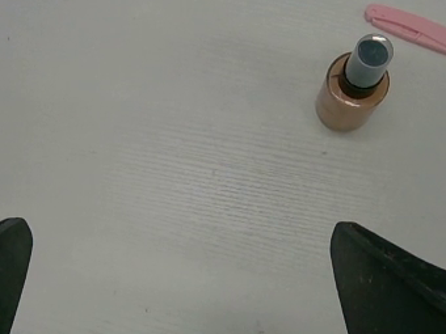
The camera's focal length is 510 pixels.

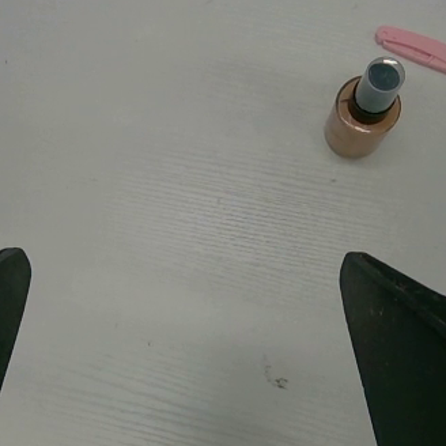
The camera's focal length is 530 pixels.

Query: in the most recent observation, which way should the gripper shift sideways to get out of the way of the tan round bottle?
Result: left
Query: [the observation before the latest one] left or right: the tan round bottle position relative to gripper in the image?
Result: right
